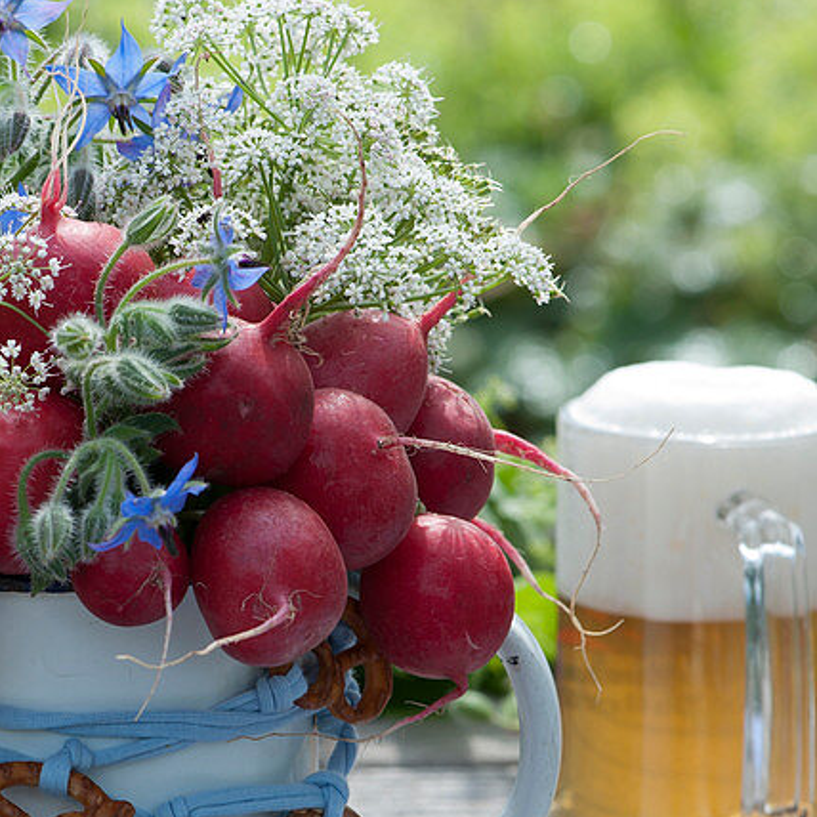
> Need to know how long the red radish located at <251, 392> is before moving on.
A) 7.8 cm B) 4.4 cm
A
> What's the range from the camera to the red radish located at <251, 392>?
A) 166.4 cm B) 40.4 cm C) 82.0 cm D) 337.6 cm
C
